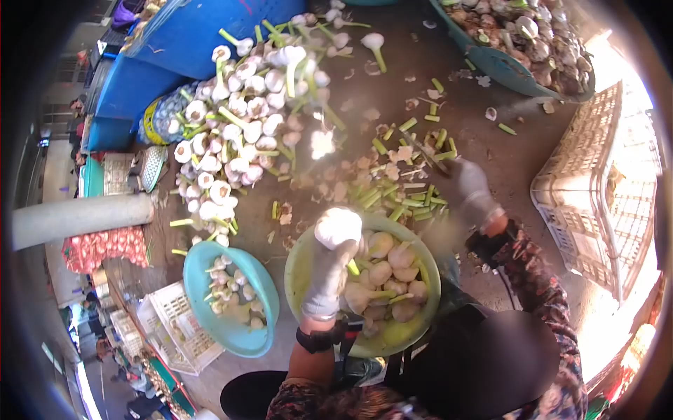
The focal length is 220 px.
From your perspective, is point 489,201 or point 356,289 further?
point 356,289

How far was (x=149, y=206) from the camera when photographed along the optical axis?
73.3cm

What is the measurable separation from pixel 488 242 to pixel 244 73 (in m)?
0.65

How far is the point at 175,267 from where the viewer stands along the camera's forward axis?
0.76 m

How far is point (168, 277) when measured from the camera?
0.96 metres

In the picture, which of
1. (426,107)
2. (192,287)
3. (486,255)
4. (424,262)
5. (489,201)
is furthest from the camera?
(192,287)

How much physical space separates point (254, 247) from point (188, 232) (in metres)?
0.41

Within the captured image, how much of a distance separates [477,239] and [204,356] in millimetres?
927

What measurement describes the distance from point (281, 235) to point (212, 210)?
0.24 metres

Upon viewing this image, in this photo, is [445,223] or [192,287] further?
[192,287]

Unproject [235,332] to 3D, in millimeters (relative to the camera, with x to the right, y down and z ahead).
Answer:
(-390, 398, 642)

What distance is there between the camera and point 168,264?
79.7cm

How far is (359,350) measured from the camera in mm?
463

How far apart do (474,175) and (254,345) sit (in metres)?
0.78

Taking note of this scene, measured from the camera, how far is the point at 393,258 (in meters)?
0.44

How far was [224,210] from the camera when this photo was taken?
0.60 meters

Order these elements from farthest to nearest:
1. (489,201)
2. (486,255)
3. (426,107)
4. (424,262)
(426,107) → (424,262) → (486,255) → (489,201)

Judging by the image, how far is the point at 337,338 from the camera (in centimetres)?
31.2

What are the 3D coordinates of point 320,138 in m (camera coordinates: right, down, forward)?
(-0.033, -0.124, 0.301)

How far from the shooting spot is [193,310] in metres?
0.63

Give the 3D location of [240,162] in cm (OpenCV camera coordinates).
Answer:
(-27.5, -16.2, 52.4)

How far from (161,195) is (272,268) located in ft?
2.32
